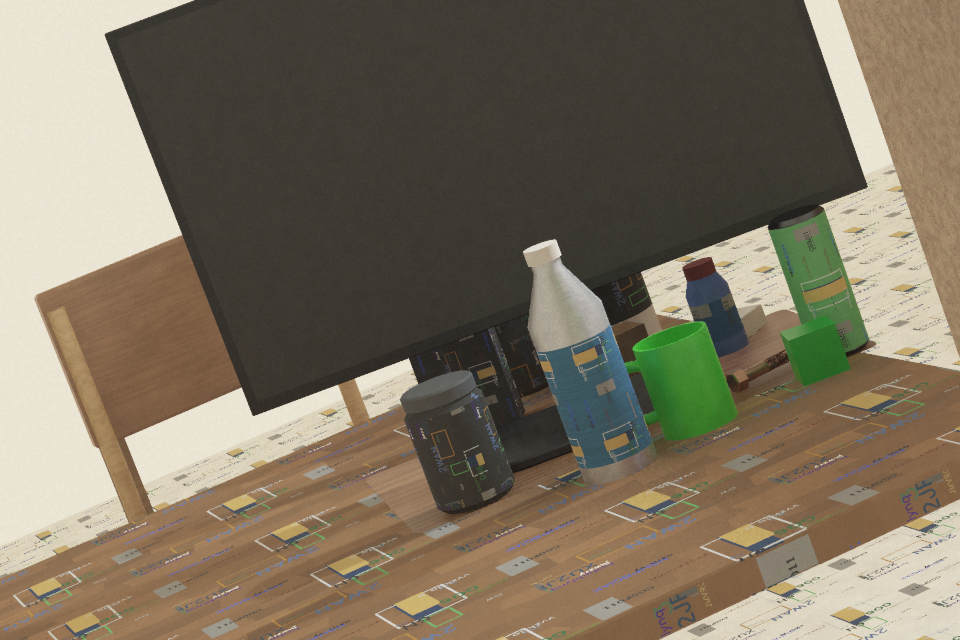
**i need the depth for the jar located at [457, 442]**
8.3 ft.

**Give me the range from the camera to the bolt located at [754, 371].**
8.6 ft.

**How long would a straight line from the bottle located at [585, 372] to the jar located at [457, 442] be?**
0.5 ft.

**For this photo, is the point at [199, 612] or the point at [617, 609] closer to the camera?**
The point at [617, 609].

